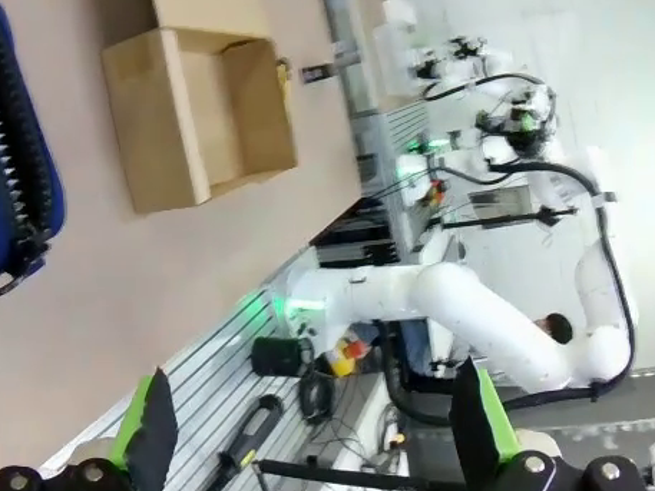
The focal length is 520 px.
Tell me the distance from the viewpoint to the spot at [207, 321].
631mm
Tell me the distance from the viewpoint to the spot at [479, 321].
954mm
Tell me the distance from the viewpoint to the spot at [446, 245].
2591mm
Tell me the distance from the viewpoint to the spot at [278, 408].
984mm
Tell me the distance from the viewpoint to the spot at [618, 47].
2862mm
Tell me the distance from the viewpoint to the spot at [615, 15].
2781mm
